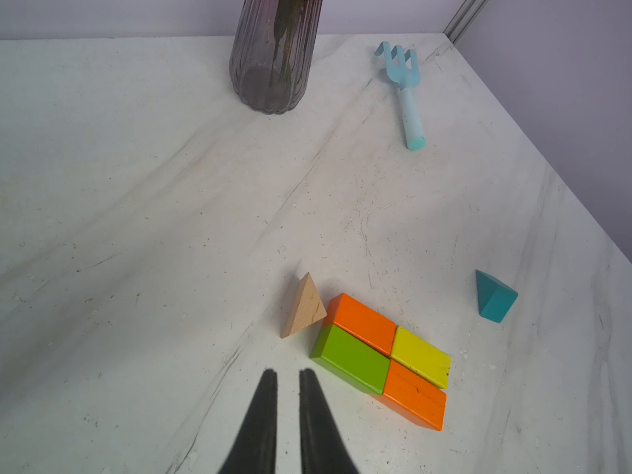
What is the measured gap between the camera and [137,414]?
0.189m

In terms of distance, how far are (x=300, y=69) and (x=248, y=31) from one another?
0.232 feet

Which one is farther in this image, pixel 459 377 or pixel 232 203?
pixel 459 377

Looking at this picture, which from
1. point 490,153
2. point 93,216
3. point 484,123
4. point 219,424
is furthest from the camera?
point 484,123

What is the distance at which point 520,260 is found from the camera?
41.4 centimetres

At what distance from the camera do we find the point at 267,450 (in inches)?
2.44

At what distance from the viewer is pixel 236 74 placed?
0.317 metres

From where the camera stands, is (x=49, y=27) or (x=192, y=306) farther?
(x=49, y=27)

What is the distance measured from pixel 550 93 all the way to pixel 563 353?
0.483 m

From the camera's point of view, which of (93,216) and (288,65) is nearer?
(93,216)

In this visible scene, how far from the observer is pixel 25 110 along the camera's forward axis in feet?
0.782

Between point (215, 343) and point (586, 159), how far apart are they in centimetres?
73.4

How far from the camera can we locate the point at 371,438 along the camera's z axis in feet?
0.803

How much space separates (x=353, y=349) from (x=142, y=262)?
0.202m

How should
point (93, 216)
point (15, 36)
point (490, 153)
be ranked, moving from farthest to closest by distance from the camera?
point (490, 153)
point (15, 36)
point (93, 216)

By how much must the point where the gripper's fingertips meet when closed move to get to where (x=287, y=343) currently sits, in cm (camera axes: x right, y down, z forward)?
(-1.9, 4.4, 15.3)

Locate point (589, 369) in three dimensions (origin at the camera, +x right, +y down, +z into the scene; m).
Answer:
(0.346, 0.158, 0.376)

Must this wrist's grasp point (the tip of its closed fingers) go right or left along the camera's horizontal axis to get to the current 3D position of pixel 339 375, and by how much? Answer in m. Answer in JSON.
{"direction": "right", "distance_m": 0.029}

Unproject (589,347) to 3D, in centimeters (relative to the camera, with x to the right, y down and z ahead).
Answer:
(36.0, 13.8, 39.2)

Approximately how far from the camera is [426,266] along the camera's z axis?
0.346 meters

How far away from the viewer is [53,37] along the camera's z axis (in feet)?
0.964

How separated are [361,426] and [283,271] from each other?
0.486 feet

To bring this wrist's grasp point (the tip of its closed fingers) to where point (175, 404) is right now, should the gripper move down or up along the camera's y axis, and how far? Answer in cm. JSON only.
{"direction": "down", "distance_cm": 7.3}

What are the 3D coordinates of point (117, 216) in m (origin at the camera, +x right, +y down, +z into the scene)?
(-0.187, -0.018, 0.234)

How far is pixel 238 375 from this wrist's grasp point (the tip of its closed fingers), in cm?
15.3

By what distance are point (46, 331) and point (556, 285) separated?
1.961ft

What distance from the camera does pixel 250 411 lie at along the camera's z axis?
0.073m
